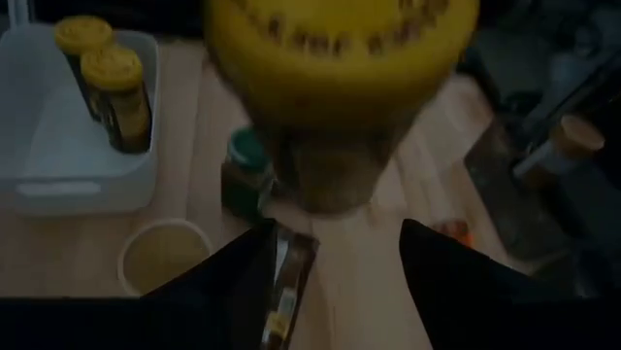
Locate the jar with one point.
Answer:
(330, 146)

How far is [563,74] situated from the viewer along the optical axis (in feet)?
8.833

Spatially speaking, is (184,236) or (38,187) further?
(38,187)

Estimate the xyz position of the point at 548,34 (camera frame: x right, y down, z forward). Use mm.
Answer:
(2340, -1417, 3106)

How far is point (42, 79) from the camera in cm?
36.5

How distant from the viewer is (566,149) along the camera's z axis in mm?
405

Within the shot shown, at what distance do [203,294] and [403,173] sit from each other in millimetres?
419

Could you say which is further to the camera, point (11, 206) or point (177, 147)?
point (177, 147)

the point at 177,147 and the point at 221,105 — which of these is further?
the point at 221,105

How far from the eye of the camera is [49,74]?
0.371m

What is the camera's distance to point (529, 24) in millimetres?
3068

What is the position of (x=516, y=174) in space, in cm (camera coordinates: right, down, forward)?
(30.4, -0.4, 46.9)

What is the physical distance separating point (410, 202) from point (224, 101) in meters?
0.292

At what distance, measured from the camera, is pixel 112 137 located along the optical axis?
0.339 metres

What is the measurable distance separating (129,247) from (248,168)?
108 mm

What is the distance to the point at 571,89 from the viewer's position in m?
2.557

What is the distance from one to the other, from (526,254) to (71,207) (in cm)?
51.4

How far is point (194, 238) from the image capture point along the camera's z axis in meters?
0.218
